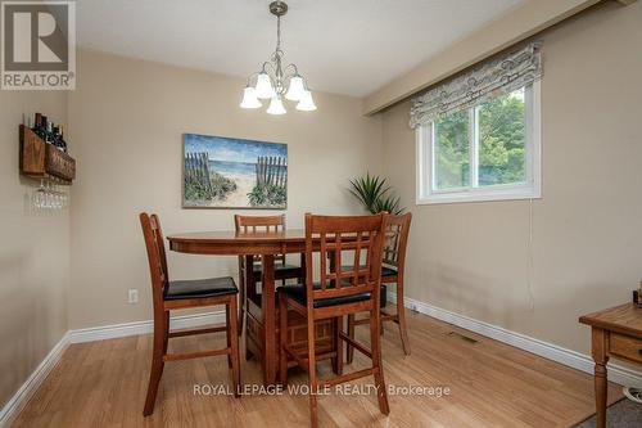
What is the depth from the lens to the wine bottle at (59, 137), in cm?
213.5
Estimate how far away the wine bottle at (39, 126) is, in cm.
186.9
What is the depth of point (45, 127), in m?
1.936
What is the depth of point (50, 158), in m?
1.771
